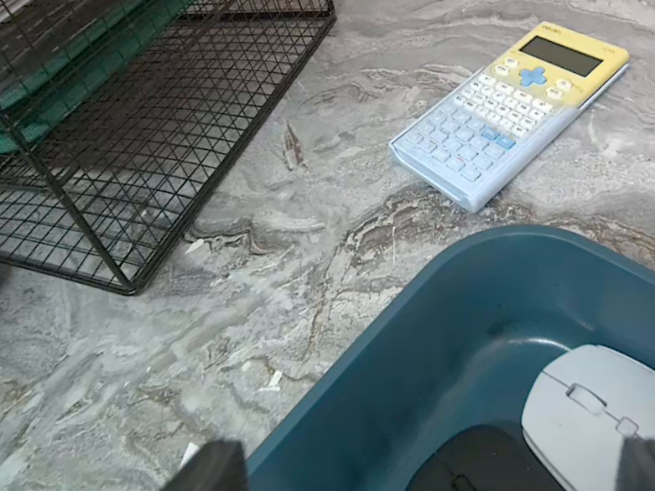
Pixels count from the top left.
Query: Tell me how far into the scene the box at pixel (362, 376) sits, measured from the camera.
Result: 9.2 inches from the camera.
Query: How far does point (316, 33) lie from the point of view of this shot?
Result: Maybe 19.7 inches.
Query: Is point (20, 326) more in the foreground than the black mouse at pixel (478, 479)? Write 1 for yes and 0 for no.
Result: 0
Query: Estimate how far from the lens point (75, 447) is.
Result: About 13.2 inches.
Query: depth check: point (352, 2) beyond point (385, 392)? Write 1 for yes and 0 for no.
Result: 1
